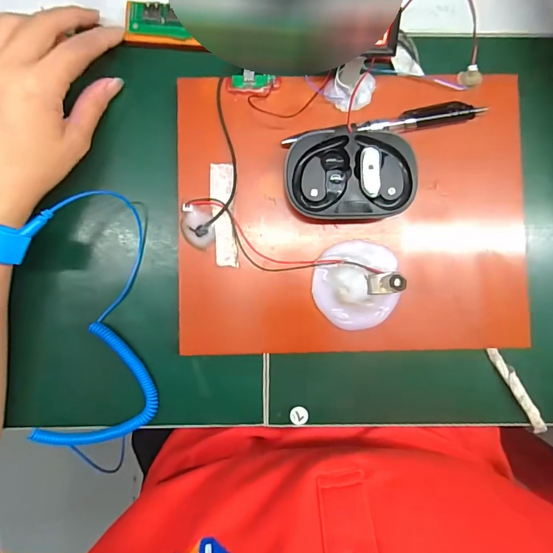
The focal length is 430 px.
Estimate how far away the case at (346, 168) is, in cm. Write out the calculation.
Edge pixels: (284, 174), (417, 174)
Physical size ≈ 9.2 cm
Size in pixels = 417 − 284 = 133 px
Distance from the camera = focal length × physical size / size in pixels = 430 × 9.2 / 133 = 29.7 cm
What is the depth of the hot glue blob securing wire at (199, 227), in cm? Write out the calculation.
Edge pixels: (197, 206), (197, 249)
Physical size ≈ 3.1 cm
Size in pixels = 249 − 206 = 43 px
Distance from the camera = focal length × physical size / size in pixels = 430 × 3.1 / 43 = 31.0 cm
